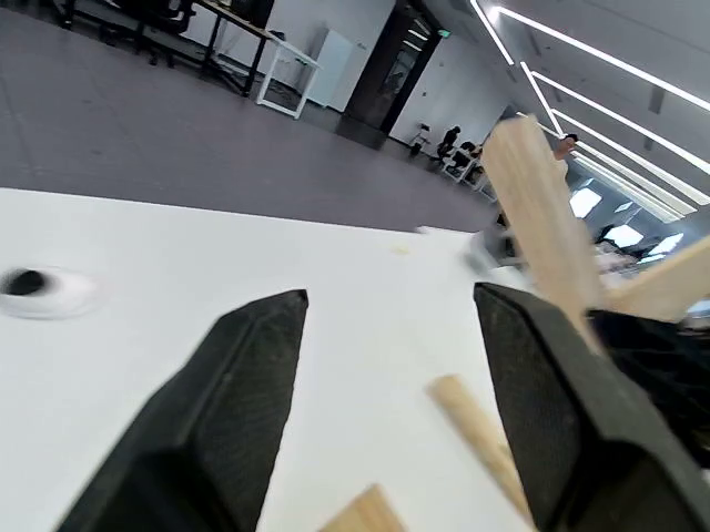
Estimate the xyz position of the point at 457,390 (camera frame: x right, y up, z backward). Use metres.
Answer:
(0.102, -0.133, -0.414)

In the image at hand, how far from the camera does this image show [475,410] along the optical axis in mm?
395

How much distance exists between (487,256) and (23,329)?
2.723 feet

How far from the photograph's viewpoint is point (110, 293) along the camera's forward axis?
28.6 centimetres

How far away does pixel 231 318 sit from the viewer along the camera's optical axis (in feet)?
0.235

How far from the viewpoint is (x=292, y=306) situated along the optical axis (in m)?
0.087

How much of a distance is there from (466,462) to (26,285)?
41.9 centimetres

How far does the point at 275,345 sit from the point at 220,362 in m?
0.018

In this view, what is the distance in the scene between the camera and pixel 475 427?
37.4 cm

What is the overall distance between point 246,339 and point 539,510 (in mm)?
65

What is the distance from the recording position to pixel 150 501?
47 millimetres

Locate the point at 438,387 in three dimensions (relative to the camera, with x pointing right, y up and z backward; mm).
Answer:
(77, -128, -409)

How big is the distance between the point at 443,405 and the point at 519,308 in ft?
1.178

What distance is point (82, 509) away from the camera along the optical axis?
0.043m

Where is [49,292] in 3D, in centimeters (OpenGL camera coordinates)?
(-24.9, -0.7, -25.6)

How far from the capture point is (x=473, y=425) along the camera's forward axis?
1.236ft

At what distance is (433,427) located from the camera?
372 mm
